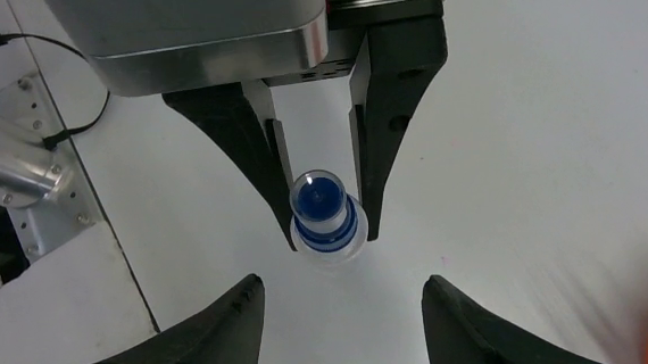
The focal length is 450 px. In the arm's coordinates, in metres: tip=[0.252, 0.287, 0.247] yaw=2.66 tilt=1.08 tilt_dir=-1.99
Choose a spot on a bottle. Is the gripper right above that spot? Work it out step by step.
Bottle: at (320, 214)
Going straight down, the gripper lands at: (384, 311)
Offset right in the picture: about -0.004 m
Offset up in the picture: about 0.021 m
Picture right, in the arm's axes = (cos(yaw), sin(yaw)) = (cos(2.66), sin(2.66)) = (-0.886, 0.463)
Picture up, in the arm's axes = (-sin(yaw), cos(yaw)) = (-0.463, -0.886)
Move = offset right * picture right + offset up * picture up = -0.004 * (-0.886, 0.463) + 0.021 * (-0.463, -0.886) = (-0.006, -0.020) m
Target = tip + move = (0.252, 0.287) + (-0.006, -0.020) = (0.246, 0.267) m
Distance to move = sqrt((-0.006)^2 + (-0.020)^2) = 0.021 m
Lined up (within 0.02 m)? 0.021 >= 0.02, so no
